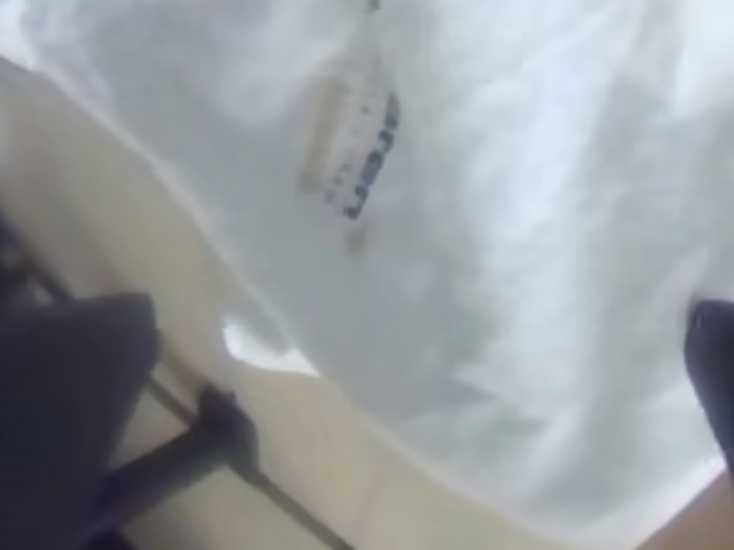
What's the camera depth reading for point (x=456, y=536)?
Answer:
36.9 cm.
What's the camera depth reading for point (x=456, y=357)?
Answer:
24.2 cm.
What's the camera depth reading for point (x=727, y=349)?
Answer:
9.4 cm.
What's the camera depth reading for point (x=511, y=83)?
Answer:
22.3 cm.
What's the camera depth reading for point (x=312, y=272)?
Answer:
27.0 cm.
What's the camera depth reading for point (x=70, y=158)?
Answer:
49.7 cm.
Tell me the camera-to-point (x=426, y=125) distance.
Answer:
23.9 cm.
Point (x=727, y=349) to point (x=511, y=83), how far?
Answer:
14.3 cm.
